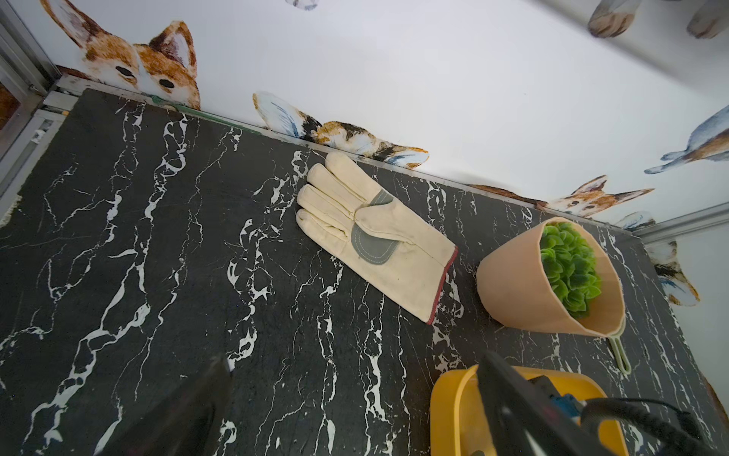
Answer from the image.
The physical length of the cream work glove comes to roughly 24 centimeters.
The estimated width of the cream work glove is 12 centimeters.
